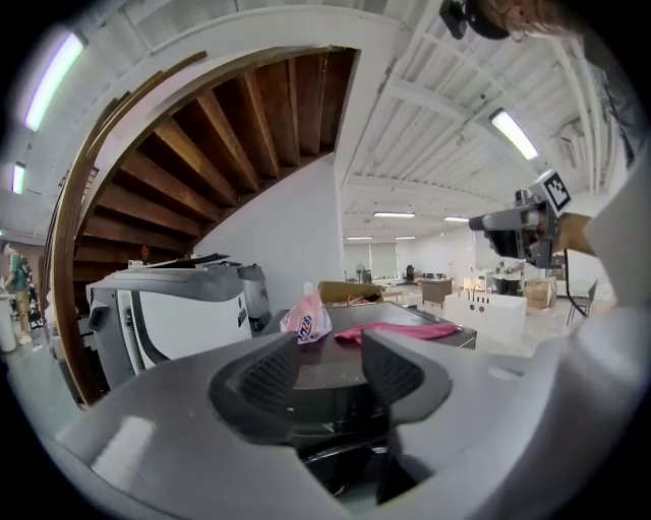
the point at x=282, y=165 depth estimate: 151.6 centimeters
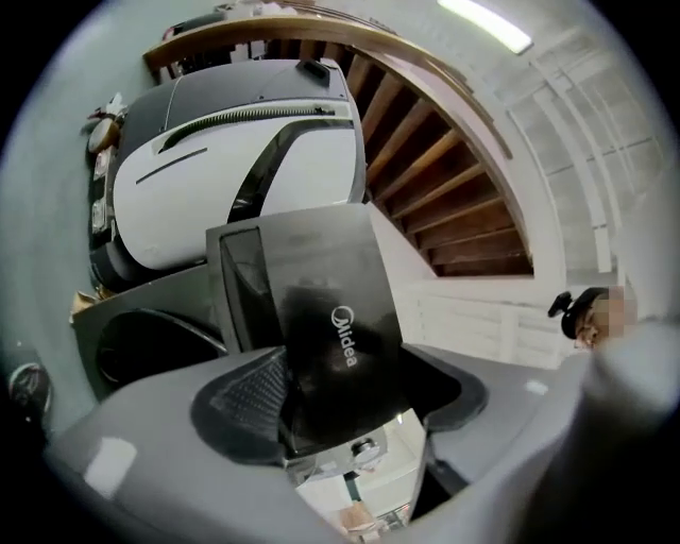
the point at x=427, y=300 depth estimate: 235.3 centimeters
